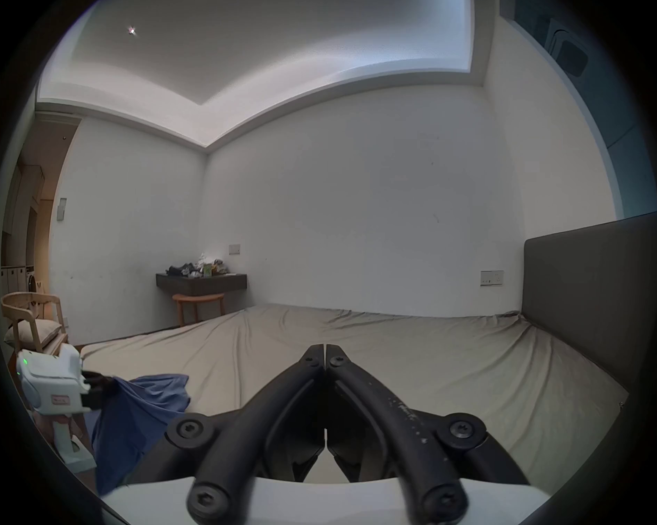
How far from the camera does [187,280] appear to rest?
4.165ft

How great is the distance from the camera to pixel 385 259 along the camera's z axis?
1.290 m

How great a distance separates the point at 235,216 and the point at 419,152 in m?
1.775

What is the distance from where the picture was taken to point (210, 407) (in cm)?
36.2

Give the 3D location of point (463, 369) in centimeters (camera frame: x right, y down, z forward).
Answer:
(46.4, 37.1, 50.9)

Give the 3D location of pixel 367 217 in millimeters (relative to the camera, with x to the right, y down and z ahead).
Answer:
(269, -314, 1335)

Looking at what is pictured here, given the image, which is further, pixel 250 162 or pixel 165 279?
pixel 250 162

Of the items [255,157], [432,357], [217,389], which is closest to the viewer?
[217,389]

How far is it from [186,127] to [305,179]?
194.2 cm

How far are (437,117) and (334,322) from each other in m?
1.675

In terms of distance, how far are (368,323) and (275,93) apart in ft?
7.762

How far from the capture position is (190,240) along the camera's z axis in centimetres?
202.9

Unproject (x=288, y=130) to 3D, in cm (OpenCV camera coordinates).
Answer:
(-38.3, -126.2, 159.3)

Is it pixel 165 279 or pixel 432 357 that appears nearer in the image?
pixel 432 357

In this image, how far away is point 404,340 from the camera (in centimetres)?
83.6

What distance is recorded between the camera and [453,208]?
1095 mm

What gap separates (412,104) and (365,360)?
1.787m

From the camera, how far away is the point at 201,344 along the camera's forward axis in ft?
2.405

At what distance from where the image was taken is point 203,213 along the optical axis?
2117 millimetres

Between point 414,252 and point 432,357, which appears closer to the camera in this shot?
point 432,357

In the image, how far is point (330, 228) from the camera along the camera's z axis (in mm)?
1445

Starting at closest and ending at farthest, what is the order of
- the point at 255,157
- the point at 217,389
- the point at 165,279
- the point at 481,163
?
the point at 217,389 → the point at 481,163 → the point at 165,279 → the point at 255,157

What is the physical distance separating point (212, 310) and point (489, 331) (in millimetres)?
2051
